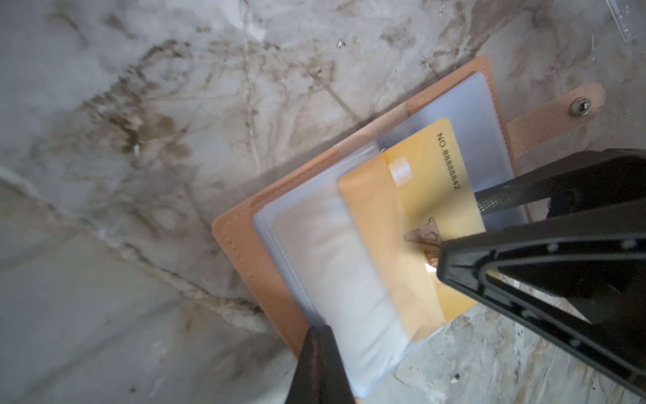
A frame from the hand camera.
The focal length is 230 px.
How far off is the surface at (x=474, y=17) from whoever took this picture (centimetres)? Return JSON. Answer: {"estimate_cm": 12.4}
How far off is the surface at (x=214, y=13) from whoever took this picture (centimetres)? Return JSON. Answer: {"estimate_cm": 8.3}
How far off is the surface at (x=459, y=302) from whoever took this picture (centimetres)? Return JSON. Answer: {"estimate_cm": 10.8}
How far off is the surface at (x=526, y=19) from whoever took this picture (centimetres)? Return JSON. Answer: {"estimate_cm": 13.8}
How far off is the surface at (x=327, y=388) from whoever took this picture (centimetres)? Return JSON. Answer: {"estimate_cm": 6.4}
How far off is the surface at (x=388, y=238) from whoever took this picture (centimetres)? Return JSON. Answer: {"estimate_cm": 9.9}
